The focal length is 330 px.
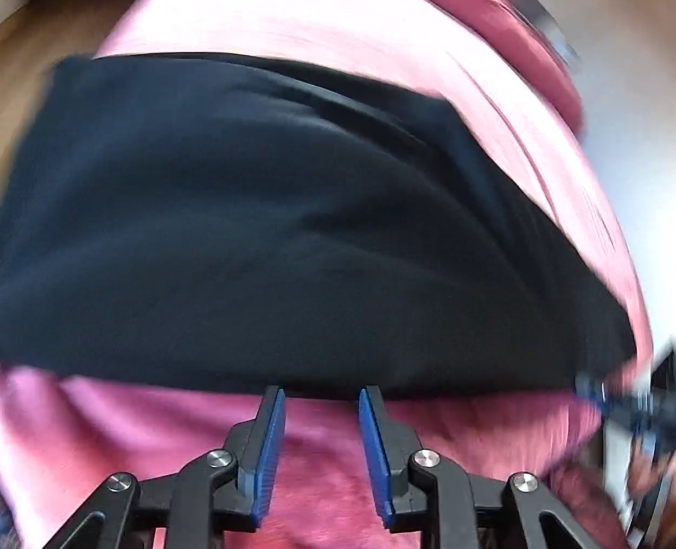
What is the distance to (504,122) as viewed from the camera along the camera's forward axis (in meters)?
0.420

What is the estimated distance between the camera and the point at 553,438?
239mm

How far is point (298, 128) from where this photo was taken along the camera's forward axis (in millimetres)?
173

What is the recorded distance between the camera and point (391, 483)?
67 mm

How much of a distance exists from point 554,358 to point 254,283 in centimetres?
26.3

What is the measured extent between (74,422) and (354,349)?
12.8cm

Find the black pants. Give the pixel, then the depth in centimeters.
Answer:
(248, 230), 14.1 centimeters

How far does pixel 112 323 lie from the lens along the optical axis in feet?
0.344

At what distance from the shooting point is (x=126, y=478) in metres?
0.055

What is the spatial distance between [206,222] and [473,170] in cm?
22.6

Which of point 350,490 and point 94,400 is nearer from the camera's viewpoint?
point 94,400

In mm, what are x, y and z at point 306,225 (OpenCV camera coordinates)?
(-15, -23, 157)

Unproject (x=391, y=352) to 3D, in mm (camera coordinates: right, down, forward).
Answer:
(26, 38, 157)

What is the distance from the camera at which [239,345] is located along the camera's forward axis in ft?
0.414

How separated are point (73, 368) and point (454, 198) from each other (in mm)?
250

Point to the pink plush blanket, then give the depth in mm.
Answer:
[329,512], 123 mm

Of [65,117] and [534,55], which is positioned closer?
[65,117]

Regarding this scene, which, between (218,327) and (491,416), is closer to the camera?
(218,327)

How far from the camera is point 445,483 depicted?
0.062 metres
